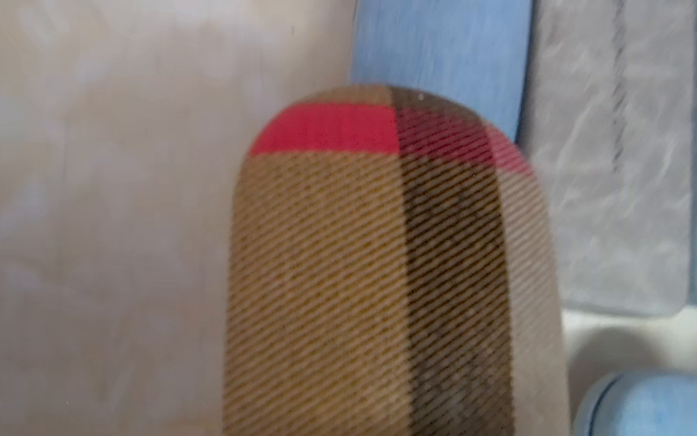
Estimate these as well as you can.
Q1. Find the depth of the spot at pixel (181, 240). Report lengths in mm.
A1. 165 millimeters or so.

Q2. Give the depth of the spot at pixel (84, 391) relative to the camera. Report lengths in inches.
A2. Around 6 inches.

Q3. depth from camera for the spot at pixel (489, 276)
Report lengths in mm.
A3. 74 millimeters from the camera.

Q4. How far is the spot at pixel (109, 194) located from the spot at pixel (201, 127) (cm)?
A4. That's roughly 4 centimeters.

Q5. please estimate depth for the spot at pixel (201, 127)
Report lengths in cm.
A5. Maybe 17 centimeters.

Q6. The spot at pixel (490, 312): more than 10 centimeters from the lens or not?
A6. No.

